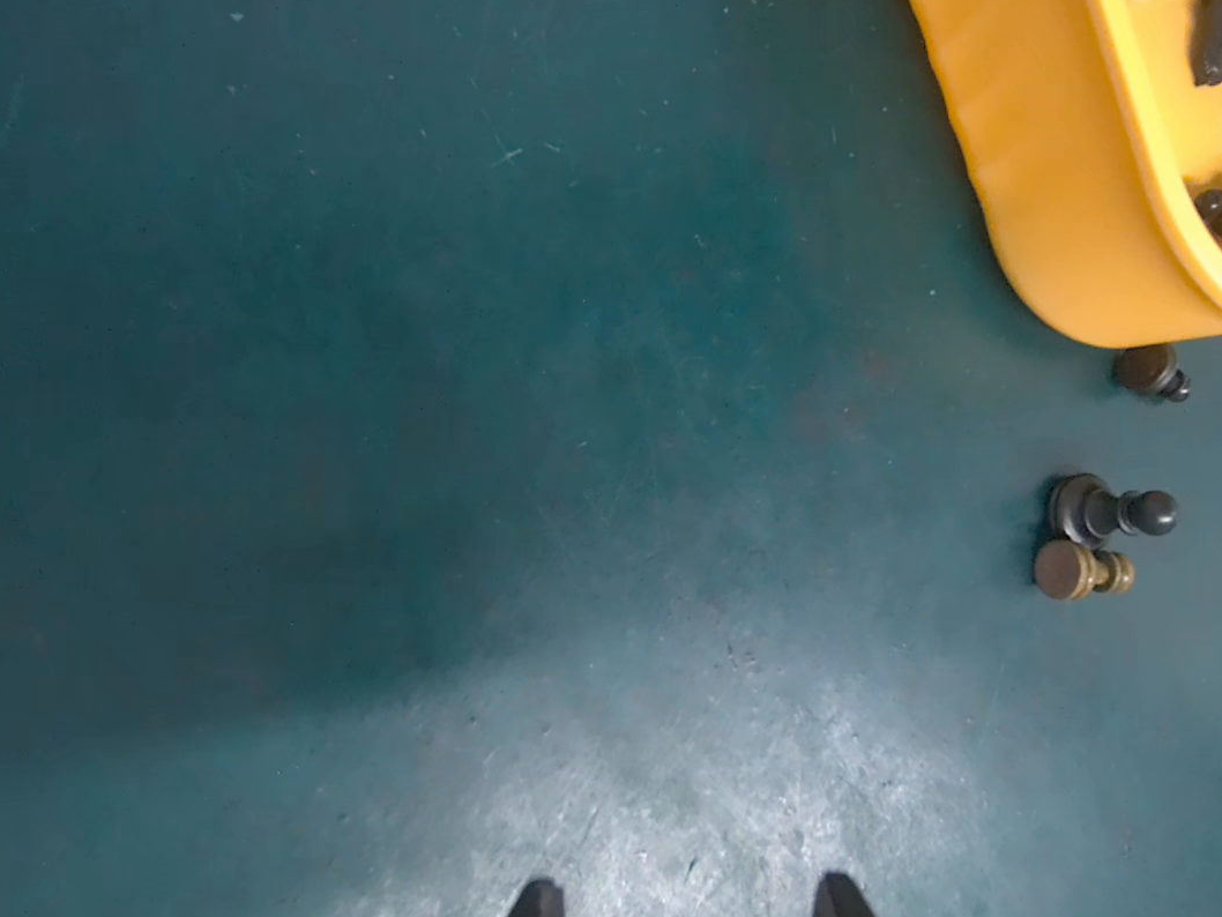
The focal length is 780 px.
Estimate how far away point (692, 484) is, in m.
0.189
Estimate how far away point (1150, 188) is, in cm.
15.8
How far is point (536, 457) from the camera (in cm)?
17.8
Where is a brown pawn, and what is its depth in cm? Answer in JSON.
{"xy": [1075, 573], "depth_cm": 20.9}
